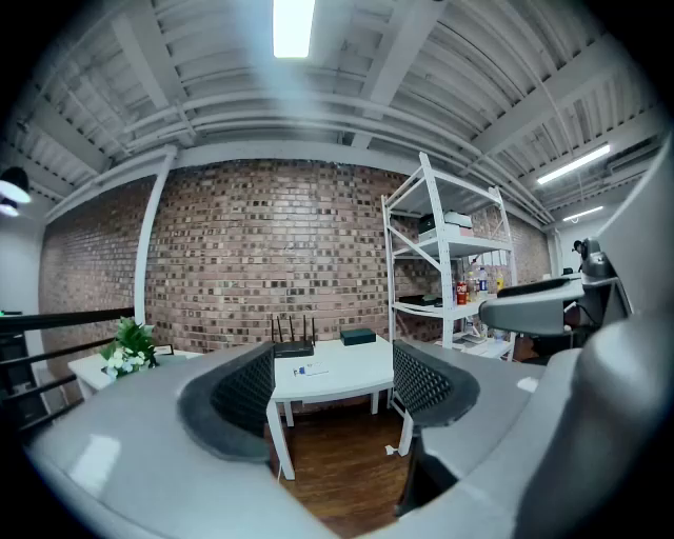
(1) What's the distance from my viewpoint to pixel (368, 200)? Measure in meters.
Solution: roughly 1.389 meters
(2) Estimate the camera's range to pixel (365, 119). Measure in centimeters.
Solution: roughly 107.5 centimeters
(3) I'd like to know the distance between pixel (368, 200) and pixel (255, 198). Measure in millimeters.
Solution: roughly 988 millimeters
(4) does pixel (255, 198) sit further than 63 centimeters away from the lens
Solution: yes
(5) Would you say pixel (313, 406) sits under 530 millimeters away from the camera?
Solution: no
